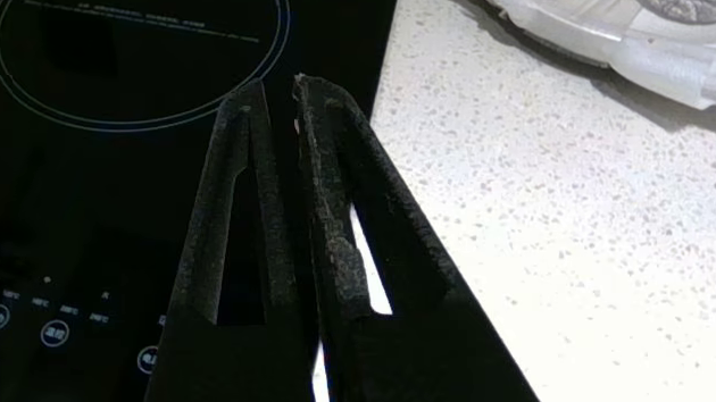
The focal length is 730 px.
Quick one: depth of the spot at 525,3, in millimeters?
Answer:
426
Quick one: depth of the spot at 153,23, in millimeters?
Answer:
435
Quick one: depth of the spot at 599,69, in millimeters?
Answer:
455
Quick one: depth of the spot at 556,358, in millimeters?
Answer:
350
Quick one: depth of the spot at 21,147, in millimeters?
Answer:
373
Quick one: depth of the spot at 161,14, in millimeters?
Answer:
441
